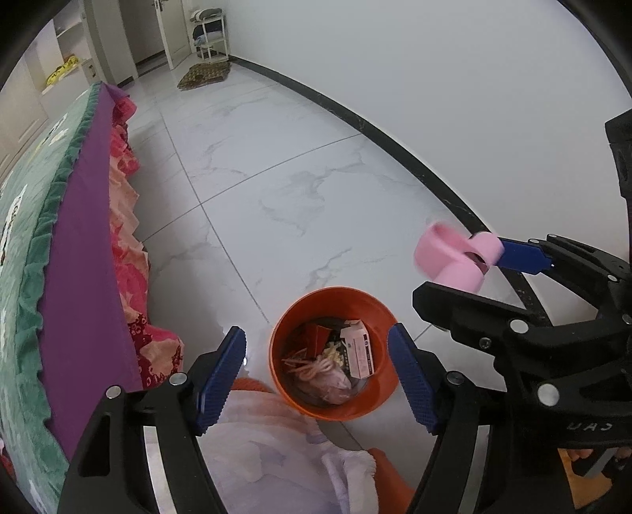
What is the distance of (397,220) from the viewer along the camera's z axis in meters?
0.791

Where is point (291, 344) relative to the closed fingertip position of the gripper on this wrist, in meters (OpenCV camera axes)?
(-0.056, 0.134, 0.418)

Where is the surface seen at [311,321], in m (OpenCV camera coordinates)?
(-0.008, 0.118, 0.570)

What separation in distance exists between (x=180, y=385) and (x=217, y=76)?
2048 millimetres

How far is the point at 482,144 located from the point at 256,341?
915 mm

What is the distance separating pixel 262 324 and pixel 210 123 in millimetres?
1086

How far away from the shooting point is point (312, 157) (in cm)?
90.6

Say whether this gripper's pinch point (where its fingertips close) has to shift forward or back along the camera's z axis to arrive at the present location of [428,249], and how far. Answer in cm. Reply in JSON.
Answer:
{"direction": "back", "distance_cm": 2.1}

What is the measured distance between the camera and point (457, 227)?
79.6 cm

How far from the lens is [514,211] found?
1.931 feet

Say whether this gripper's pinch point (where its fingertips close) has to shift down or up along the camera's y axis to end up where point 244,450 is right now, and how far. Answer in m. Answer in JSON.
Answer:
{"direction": "down", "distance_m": 0.146}

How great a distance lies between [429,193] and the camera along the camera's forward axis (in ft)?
2.810

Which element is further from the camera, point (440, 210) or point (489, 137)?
point (440, 210)

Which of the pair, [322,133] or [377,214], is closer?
[377,214]

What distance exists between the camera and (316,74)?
0.953 metres

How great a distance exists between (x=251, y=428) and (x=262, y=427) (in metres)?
0.021

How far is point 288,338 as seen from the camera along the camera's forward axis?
1.810ft

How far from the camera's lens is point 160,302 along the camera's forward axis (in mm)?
637

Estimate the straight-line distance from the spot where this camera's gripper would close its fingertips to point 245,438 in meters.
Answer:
0.188

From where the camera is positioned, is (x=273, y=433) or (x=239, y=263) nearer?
(x=273, y=433)

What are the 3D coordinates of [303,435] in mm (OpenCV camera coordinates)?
(-19, 261, 325)

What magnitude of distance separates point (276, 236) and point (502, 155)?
2.565 ft

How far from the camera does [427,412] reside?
6.8cm

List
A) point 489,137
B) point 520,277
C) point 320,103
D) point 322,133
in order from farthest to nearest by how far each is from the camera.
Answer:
1. point 320,103
2. point 322,133
3. point 520,277
4. point 489,137

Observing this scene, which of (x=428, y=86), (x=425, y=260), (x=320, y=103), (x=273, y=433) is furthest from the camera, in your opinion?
(x=320, y=103)

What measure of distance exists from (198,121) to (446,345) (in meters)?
1.522

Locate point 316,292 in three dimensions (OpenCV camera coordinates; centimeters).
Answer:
(0.2, 3.3, 38.1)
